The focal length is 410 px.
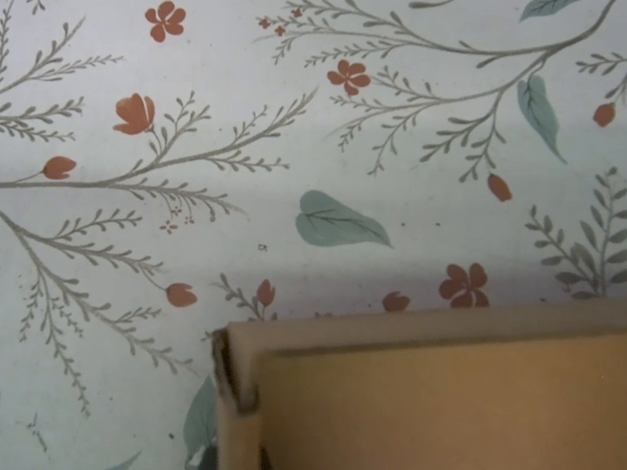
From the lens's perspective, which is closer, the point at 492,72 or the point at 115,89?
the point at 115,89

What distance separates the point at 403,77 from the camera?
165 mm

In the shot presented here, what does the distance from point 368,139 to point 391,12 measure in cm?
5.3

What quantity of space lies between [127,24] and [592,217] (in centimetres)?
18.0

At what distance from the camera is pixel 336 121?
15.6cm

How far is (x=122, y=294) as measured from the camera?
0.126 metres

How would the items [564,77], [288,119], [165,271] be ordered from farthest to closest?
[564,77]
[288,119]
[165,271]

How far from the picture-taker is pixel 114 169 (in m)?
0.136

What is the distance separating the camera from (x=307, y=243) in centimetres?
14.2

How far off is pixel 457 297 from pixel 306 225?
0.053m

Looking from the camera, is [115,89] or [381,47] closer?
[115,89]

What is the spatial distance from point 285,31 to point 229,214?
0.073 m

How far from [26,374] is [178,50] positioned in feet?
0.393

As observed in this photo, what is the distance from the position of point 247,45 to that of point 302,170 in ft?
0.172

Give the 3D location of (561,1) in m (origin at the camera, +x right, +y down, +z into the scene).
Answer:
(0.094, -0.086, 0.186)

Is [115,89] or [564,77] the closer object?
[115,89]

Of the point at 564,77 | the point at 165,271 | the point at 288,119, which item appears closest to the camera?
the point at 165,271

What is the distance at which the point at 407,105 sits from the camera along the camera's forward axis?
0.533 ft

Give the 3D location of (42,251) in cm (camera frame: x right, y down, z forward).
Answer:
(-9.1, 0.5, 12.4)

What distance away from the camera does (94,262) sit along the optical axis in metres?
0.127

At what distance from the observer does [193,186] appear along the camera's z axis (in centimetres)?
14.0

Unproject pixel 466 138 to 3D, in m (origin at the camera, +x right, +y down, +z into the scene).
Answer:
(0.052, -0.032, 0.163)

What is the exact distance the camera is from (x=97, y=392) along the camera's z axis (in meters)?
0.118
